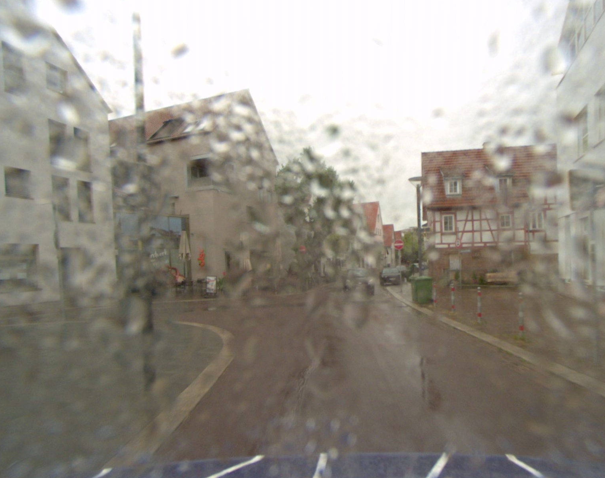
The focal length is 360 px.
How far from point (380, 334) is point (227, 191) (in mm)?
21217

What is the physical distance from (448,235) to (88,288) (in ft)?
76.4

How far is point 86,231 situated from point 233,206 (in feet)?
32.8

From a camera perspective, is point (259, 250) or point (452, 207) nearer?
point (452, 207)

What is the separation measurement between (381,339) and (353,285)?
1187cm

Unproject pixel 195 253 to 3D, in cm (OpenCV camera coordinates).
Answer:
(-763, 119, 2683)

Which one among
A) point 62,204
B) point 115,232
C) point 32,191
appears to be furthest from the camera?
point 115,232

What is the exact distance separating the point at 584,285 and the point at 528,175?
52.5ft

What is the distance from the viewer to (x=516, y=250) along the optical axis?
2452 centimetres

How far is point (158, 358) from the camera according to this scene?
6.82 m

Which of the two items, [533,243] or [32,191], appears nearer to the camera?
[32,191]

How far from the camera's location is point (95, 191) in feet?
72.6

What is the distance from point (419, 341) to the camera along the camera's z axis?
7.70 metres

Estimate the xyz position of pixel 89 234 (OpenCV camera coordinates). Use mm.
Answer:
(-11976, -183, 21555)

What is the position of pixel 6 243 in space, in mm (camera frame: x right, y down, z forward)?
(-13643, 298, 17802)

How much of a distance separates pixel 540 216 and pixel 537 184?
649 centimetres

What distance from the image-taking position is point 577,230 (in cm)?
1300

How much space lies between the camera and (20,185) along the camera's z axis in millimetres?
18820

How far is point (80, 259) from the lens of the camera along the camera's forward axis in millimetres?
20976

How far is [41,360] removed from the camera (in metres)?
6.78

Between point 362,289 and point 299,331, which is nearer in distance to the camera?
point 299,331

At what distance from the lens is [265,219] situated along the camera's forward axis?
32919 mm

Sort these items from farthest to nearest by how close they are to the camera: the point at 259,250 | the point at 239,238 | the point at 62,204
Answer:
the point at 259,250 > the point at 239,238 > the point at 62,204
